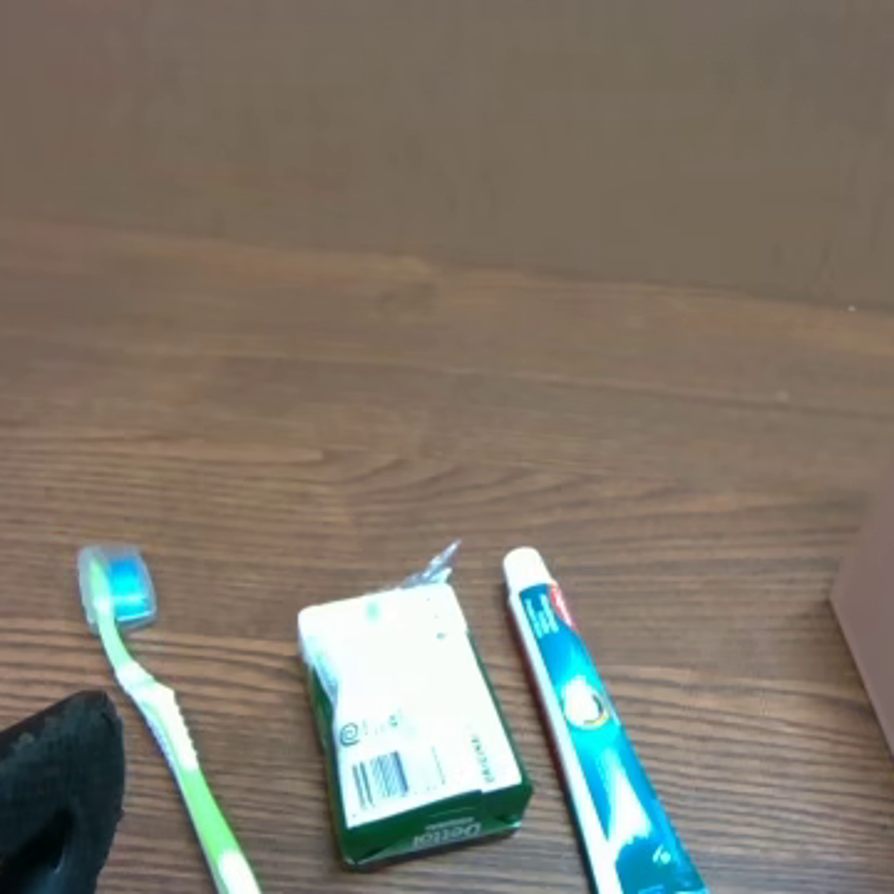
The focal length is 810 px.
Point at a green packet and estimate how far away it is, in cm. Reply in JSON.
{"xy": [430, 785], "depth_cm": 23.0}
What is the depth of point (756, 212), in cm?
57.4
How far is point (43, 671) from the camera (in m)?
0.28
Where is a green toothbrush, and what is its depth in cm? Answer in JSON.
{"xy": [115, 582], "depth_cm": 30.2}
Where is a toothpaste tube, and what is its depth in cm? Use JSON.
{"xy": [597, 766], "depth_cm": 25.6}
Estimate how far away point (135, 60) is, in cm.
51.8
